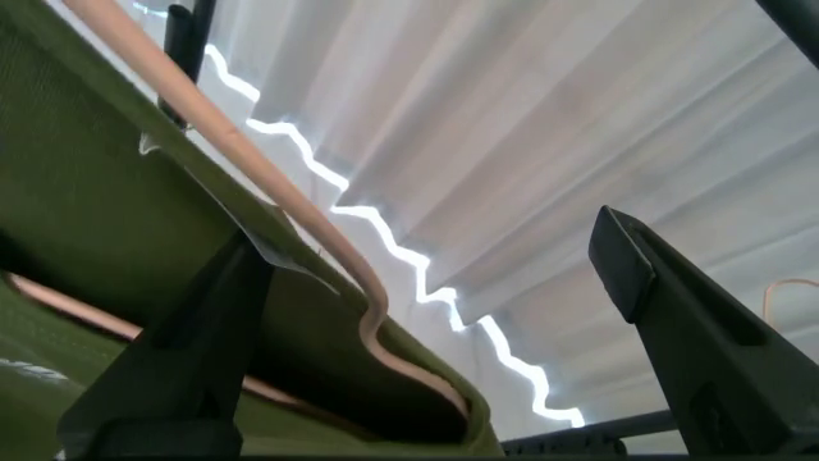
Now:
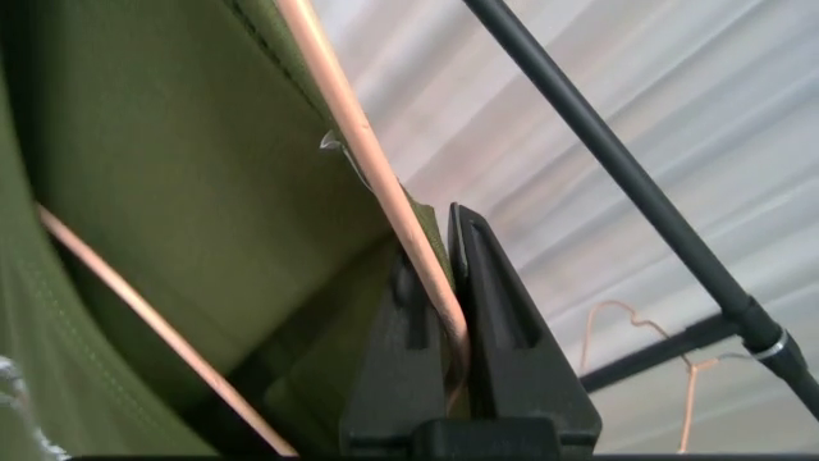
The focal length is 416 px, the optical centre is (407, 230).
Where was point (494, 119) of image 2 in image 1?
[622, 50]
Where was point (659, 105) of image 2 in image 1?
out of view
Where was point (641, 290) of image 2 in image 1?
[812, 249]
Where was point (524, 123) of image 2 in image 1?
[661, 52]
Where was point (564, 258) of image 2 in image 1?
[706, 212]
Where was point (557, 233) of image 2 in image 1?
[697, 184]
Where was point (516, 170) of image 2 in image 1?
[648, 111]
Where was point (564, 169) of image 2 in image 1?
[715, 106]
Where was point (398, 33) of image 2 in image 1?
out of view
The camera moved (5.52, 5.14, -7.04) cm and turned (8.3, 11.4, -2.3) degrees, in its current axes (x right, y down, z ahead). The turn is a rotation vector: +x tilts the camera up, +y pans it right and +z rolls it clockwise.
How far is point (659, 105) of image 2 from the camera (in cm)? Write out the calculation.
Match in image 1: out of view, so can't triangulate
Depth ≈ 87.9 cm
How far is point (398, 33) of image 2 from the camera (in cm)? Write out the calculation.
Match in image 1: out of view, so can't triangulate
Depth ≈ 99.7 cm
